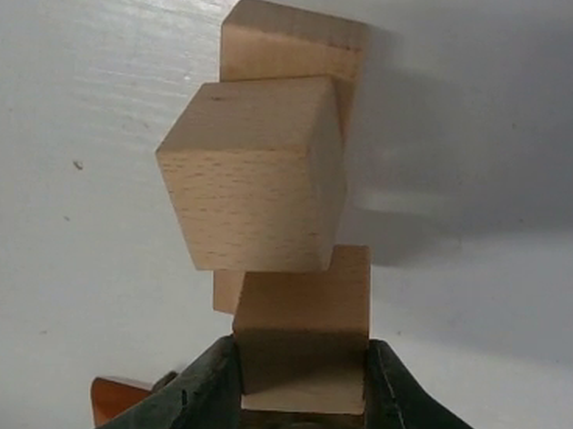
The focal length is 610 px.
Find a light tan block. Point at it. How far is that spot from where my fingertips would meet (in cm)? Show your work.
Where the fingertips would meet: pixel (303, 354), depth ≈ 14.9 cm
Light tan block: pixel (253, 156), depth ≈ 10.8 cm
Ahead = object depth - fingertip depth = 10.8 - 14.9 = -4.1 cm
Right of the fingertips ≈ -0.8 cm
Down from the fingertips ≈ -4.0 cm
Straight-line distance = sqrt(ahead^2 + right^2 + down^2) = sqrt((-4.1)^2 + (-0.8)^2 + (-4.0)^2) = 5.8 cm
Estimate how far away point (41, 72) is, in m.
0.155
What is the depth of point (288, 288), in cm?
14.3
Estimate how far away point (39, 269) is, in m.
0.208
